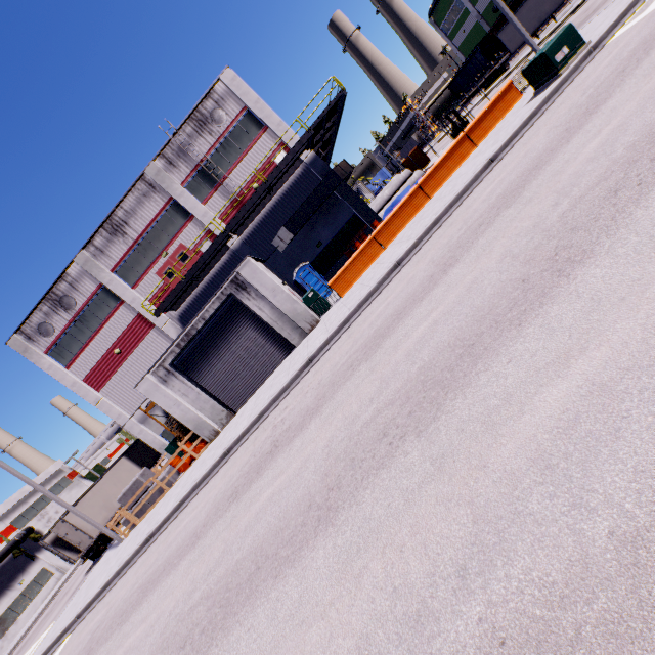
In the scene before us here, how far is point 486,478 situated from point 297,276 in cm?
2055

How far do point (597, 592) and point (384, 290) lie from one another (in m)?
10.4

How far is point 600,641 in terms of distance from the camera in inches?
74.0

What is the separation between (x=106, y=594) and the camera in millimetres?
13422

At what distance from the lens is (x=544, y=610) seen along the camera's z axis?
2168mm

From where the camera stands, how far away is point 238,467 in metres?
10.8

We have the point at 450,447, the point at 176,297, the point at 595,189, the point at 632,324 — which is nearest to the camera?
the point at 632,324

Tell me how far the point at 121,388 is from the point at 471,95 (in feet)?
183

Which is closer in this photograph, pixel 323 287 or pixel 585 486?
pixel 585 486

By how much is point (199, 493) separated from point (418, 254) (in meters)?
12.3

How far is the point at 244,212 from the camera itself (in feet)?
67.4

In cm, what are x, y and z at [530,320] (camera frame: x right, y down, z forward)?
(268, -9, 431)

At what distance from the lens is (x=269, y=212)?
23656mm

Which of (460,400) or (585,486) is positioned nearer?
(585,486)

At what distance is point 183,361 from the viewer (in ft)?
56.9

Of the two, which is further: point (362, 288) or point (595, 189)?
point (362, 288)

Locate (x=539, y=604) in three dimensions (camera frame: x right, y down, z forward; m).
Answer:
(1.43, 1.87, 2.21)

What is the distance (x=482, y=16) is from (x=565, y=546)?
245 feet

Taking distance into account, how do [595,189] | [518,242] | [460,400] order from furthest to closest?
1. [518,242]
2. [595,189]
3. [460,400]

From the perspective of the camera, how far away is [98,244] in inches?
914

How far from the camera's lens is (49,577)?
36875mm

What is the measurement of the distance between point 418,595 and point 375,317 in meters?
7.94

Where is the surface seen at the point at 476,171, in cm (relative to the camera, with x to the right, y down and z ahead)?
(551, -578, 1212)
